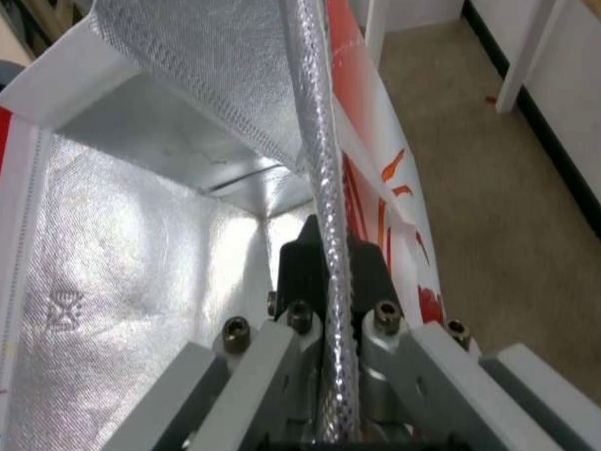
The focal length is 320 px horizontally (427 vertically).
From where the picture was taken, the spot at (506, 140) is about 108 centimetres away.
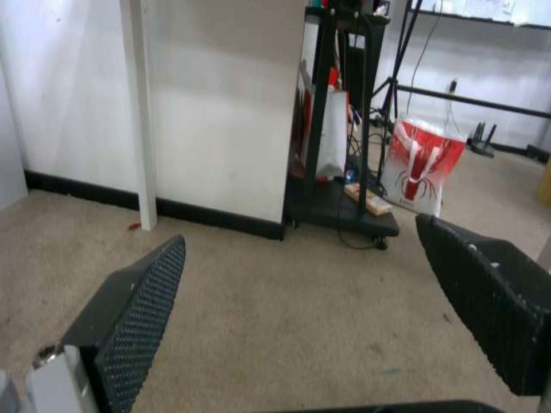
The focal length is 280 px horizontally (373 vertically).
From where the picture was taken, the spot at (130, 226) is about 89 centimetres away.
